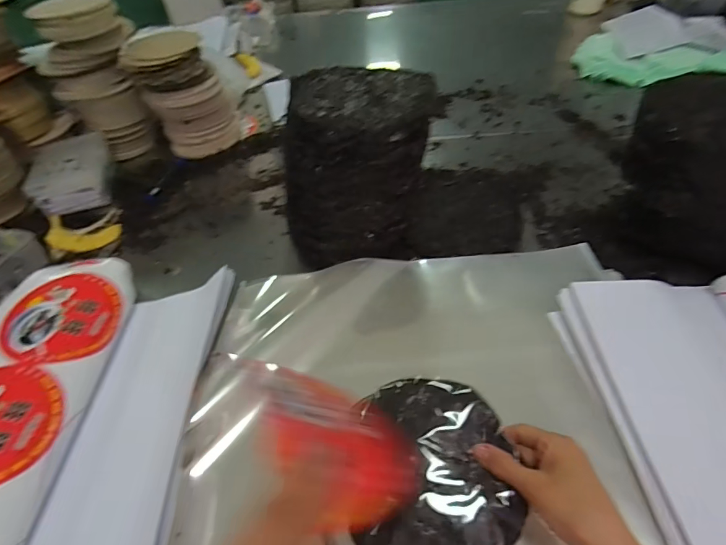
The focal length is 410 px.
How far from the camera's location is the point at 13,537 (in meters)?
0.391

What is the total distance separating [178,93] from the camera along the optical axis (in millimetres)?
778

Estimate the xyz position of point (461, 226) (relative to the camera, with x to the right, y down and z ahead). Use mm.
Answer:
(160, -75, 658)

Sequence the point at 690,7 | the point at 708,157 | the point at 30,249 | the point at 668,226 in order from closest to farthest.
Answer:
1. the point at 708,157
2. the point at 668,226
3. the point at 30,249
4. the point at 690,7

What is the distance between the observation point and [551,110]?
3.031 ft

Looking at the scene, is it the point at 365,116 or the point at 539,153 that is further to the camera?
the point at 539,153

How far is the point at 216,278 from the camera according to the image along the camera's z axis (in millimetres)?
578

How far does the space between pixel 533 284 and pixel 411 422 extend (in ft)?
0.950

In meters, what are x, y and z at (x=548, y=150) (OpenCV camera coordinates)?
(0.378, -0.250, 0.827)

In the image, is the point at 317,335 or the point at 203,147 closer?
the point at 317,335

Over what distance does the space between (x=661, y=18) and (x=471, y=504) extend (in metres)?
1.362

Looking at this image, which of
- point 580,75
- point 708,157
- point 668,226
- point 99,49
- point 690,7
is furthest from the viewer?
point 690,7

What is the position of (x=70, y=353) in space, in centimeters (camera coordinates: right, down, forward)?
(-35.5, 9.8, 49.3)

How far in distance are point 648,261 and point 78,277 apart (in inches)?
31.90

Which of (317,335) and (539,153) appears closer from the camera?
(317,335)

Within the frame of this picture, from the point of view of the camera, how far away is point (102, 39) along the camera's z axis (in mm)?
769

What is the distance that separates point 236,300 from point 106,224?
0.335m

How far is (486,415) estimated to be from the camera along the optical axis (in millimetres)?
375

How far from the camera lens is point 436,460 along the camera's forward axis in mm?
363

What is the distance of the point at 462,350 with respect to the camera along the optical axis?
0.507 m

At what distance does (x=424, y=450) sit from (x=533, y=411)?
160 mm

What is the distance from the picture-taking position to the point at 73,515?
16.57 inches

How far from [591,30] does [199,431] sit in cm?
157.3
